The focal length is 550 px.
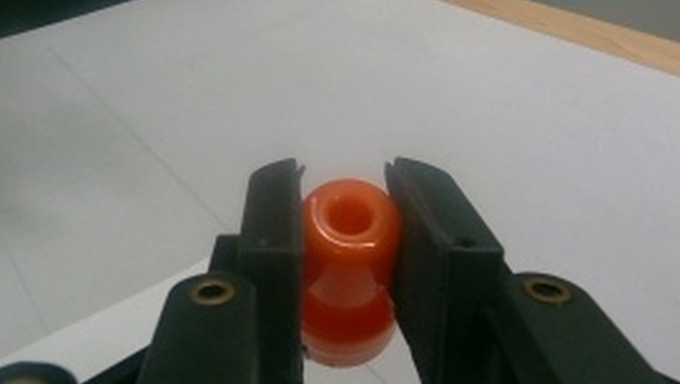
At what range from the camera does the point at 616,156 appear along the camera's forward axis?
1.006ft

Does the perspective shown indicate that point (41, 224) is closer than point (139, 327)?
No

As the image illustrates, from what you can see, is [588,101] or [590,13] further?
[590,13]

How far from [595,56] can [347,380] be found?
31.0cm

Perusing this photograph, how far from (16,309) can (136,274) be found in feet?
0.174

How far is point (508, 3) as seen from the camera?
51.4 cm

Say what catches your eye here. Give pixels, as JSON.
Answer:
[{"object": "orange stamp", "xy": [345, 272]}]

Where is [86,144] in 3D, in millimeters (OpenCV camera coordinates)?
(-158, -30, 328)

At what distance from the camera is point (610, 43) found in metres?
0.454

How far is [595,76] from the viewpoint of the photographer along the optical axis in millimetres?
375

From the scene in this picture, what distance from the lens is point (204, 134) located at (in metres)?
0.333

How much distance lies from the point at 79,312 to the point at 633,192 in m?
0.269

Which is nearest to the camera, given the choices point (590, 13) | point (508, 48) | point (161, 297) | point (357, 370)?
point (357, 370)

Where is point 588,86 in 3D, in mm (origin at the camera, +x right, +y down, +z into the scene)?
(161, -69, 365)

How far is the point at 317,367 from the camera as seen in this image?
0.210m

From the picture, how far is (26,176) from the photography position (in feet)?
0.991

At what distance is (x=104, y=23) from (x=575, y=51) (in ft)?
1.272

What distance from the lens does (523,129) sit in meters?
0.328
